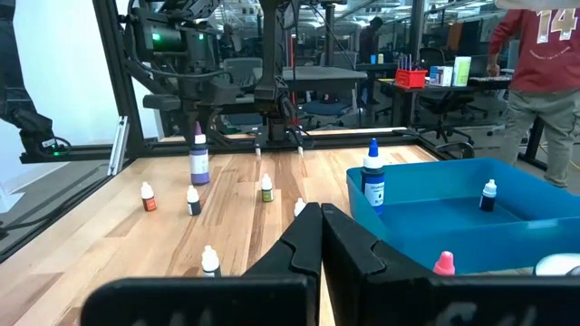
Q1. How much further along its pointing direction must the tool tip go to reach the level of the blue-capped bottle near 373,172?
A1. 0.300 meters forward.

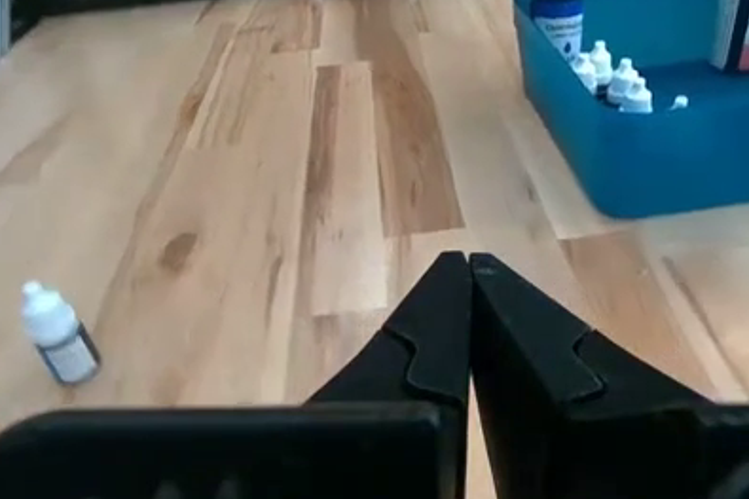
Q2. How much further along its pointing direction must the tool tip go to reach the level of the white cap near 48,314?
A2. 0.113 meters forward.

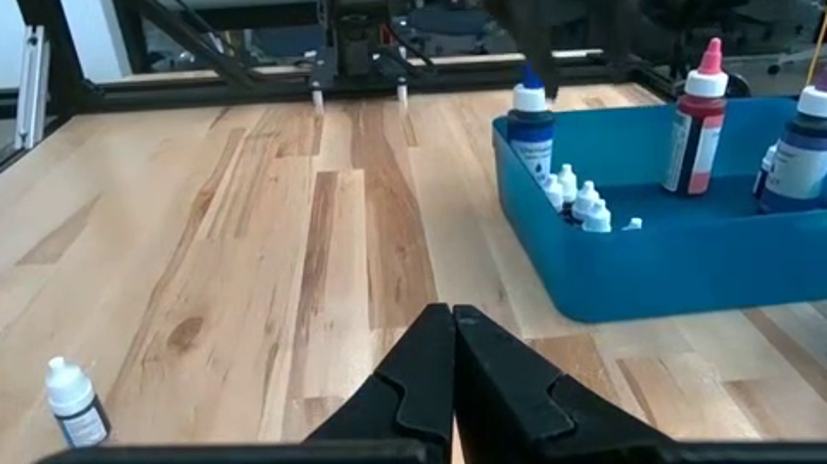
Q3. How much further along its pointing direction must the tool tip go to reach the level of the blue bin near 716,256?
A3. 0.184 meters forward.

